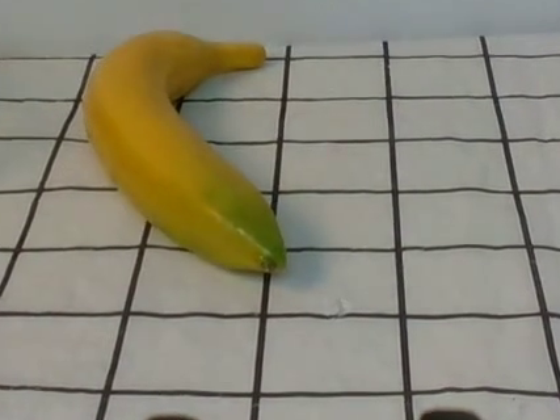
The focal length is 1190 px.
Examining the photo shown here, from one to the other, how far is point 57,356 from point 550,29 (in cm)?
31.6

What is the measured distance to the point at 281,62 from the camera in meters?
0.577

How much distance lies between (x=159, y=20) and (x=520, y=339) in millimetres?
275

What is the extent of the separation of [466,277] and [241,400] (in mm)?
100

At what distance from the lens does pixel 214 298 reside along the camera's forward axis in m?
0.422

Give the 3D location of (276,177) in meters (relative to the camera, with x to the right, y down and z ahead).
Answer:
(-0.002, -0.013, 0.488)

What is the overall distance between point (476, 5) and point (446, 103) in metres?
0.075

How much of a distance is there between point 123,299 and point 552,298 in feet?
0.495

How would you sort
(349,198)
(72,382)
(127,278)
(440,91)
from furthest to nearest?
(440,91) → (349,198) → (127,278) → (72,382)

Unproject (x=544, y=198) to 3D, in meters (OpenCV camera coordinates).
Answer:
(0.104, -0.004, 0.467)

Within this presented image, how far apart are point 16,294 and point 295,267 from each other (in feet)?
0.334

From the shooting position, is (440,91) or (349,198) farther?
(440,91)

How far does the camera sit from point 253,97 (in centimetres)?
54.6

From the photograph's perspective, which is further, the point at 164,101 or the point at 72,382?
the point at 164,101

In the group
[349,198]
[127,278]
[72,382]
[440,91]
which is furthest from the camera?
[440,91]

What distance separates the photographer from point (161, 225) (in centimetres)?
44.1

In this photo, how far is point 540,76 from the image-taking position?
1.812 ft

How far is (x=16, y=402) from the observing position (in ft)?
1.254

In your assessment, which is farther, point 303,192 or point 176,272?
point 303,192

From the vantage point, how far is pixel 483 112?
52.8 cm

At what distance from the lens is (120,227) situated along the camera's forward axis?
462 mm

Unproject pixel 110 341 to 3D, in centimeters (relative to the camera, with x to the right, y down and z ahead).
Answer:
(-5.8, 4.5, 40.5)

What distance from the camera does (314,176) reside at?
19.23 inches
